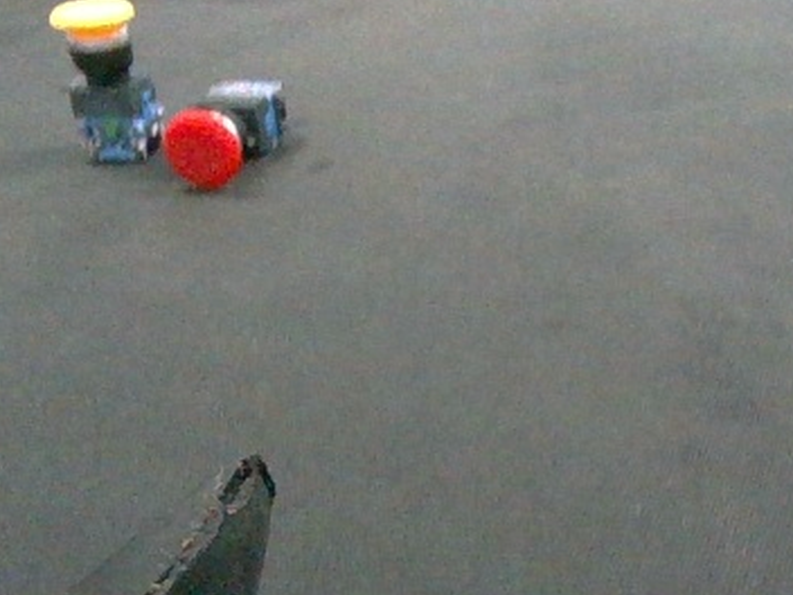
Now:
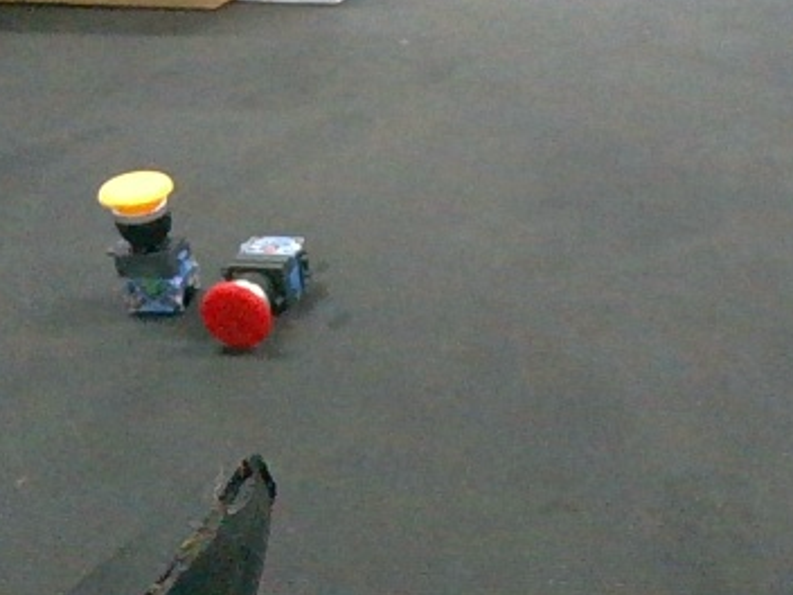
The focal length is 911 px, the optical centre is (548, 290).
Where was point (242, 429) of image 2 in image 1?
[205, 256]
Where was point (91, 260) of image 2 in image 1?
[51, 120]
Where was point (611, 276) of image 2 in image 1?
[618, 133]
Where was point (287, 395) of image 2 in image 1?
[257, 227]
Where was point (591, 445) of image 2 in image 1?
[598, 269]
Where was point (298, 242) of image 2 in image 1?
[274, 86]
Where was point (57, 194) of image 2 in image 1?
[20, 67]
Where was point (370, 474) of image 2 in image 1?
[347, 293]
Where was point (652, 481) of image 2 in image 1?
[668, 301]
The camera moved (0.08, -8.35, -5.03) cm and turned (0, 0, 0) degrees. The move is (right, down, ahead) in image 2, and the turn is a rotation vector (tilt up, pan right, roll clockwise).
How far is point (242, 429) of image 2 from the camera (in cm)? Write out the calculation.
Same point in image 1: (205, 256)
Lens distortion: small
Without the rotation = (205, 256) rotated by (0, 0, 0) degrees = (205, 256)
Parallax in y = 256 − 429 = -173 px
Pixels from centre = 256 − 290 = -34 px
Depth = (focal length × move down − pixels from centre × move ahead) ÷ parallax = (911 × (-8.35) − (-34) × (-5.03)) ÷ (-173) = (-7606.85 − 171.02) ÷ (-173) = -7777.87 ÷ (-173) = 45.0 cm
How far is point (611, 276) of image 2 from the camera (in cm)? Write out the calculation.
Same point in image 1: (618, 133)
Lens distortion: small
Without the rotation = (618, 133) rotated by (0, 0, 0) degrees = (618, 133)
Parallax in y = 133 − 276 = -143 px
Pixels from centre = 133 − 290 = -157 px
Depth = (focal length × move down − pixels from centre × move ahead) ÷ parallax = (911 × (-8.35) − (-157) × (-5.03)) ÷ (-143) = (-7606.85 − 789.71) ÷ (-143) = -8396.56 ÷ (-143) = 58.7 cm
